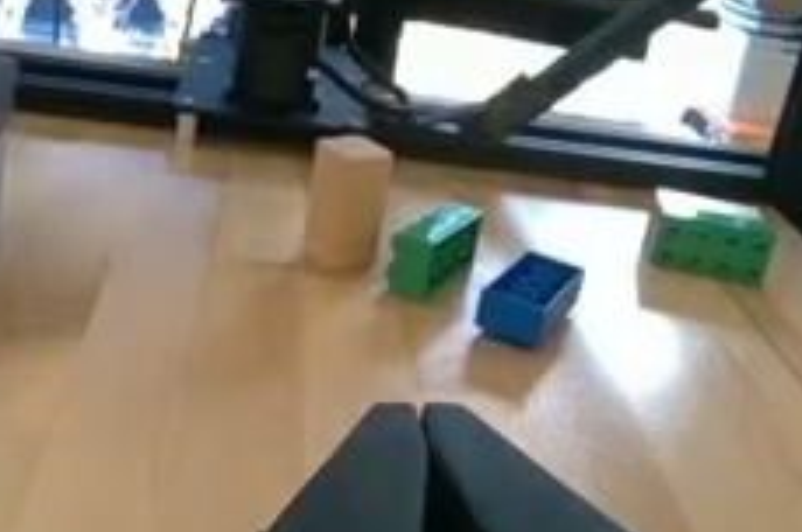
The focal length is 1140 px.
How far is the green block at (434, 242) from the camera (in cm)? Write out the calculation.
Real span ≈ 4.8 cm
Edge pixels: (425, 298), (441, 208)
Span in the image = √((441 - 425)² + (298 - 208)²) = 91 px
Depth = focal length × real span / span in the image = 1140 × 4.8 / 91 = 60.1 cm
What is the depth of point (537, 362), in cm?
54.4
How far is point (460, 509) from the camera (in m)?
0.083
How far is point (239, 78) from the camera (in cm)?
76.5
